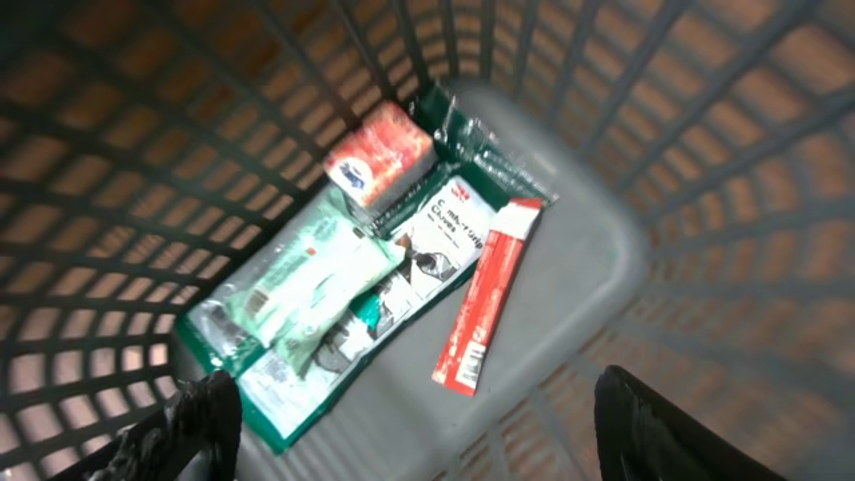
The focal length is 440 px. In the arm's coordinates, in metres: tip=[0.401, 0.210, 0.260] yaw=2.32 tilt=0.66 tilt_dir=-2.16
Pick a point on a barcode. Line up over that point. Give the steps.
Barcode: at (473, 354)
Spot straight below the gripper: (481, 344)
Offset right in the picture ≈ -0.006 m
Offset up in the picture ≈ -0.008 m
Picture right, in the arm's axes = (cos(yaw), sin(yaw)) = (cos(2.32), sin(2.32)) = (-0.681, 0.732)
Picture up, in the arm's axes = (-sin(yaw), cos(yaw)) = (-0.732, -0.681)
Move = offset right · picture right + offset up · picture up = -0.006 · (-0.681, 0.732) + (-0.008) · (-0.732, -0.681) = (0.010, 0.001) m
Goal = tip + move = (0.401, 0.210) + (0.010, 0.001) = (0.411, 0.211) m
Length of the move = √(0.010² + 0.001²) = 0.010 m
Already lined up (within 0.02 m)? 0.010 < 0.02, so yes
